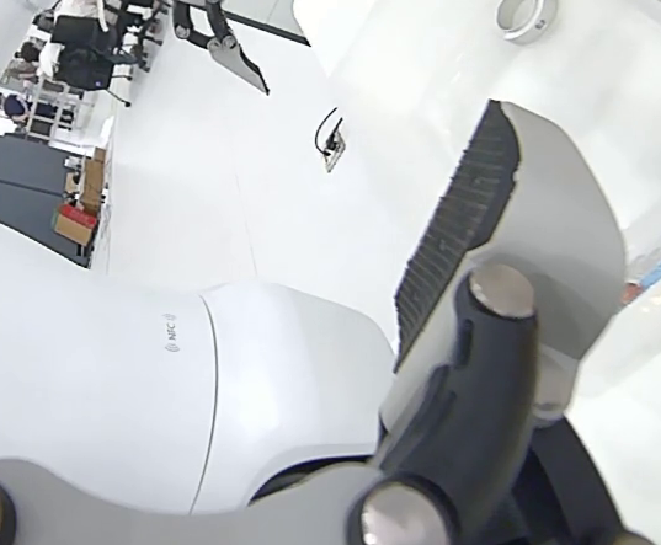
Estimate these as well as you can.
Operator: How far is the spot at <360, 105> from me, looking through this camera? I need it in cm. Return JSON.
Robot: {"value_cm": 67.3}
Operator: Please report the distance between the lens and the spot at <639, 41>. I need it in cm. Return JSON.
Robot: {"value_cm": 39.7}
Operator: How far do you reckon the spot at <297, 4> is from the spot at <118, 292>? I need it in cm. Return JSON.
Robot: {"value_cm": 59.7}
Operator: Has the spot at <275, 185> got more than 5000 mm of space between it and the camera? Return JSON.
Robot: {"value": false}
